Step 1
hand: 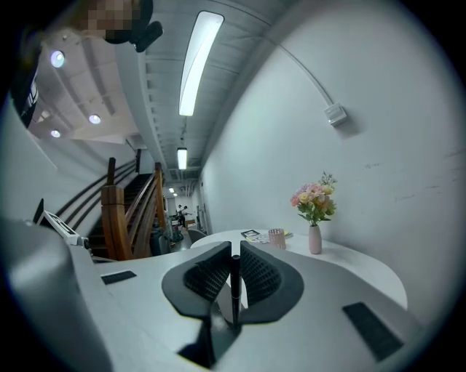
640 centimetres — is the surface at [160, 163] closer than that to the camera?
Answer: Yes.
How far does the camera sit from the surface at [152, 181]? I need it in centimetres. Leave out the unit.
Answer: 230.7
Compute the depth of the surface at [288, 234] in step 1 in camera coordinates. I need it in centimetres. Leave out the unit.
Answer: 62.3
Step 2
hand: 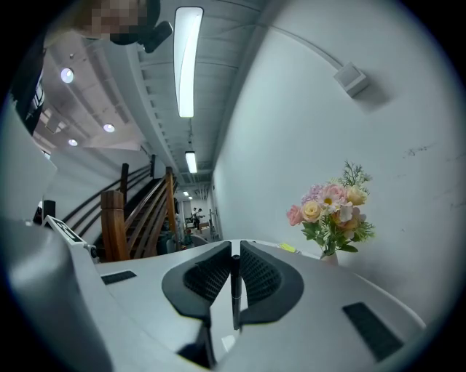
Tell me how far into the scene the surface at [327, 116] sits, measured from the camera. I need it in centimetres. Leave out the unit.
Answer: 30.0
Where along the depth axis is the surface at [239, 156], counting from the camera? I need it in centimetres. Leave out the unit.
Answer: 121.5
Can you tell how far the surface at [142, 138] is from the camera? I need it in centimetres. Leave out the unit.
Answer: 312.3
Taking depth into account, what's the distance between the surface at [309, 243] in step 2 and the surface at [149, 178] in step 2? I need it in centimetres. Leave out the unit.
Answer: 602.1
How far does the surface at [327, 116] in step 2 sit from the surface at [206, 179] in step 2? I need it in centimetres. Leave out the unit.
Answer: 407.0
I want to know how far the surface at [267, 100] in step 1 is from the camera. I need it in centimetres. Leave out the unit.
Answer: 76.6
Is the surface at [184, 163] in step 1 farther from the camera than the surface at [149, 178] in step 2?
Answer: No.
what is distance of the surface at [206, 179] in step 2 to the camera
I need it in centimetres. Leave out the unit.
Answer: 410.8
